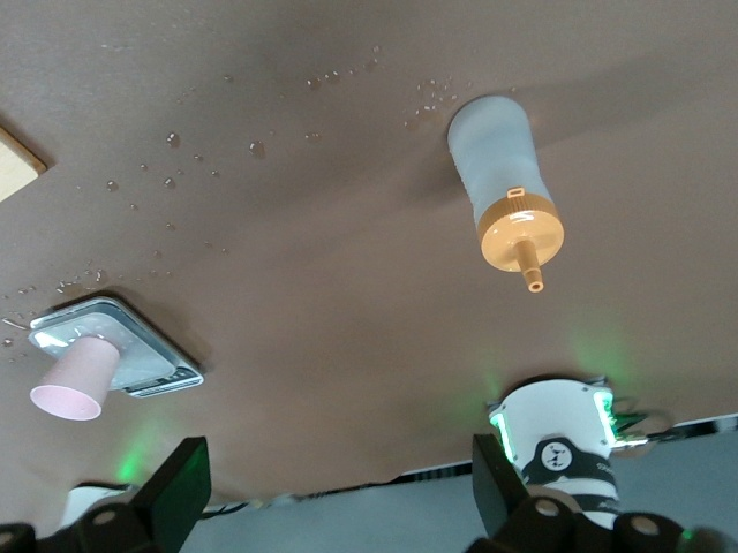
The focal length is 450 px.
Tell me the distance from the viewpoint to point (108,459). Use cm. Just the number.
94.8
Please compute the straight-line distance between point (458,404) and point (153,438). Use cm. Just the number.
59.4
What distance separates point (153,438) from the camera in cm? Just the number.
86.8
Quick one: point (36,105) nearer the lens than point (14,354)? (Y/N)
Y.
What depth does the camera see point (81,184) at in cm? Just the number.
46.1
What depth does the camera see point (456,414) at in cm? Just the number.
76.0
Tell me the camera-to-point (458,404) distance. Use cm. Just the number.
73.9
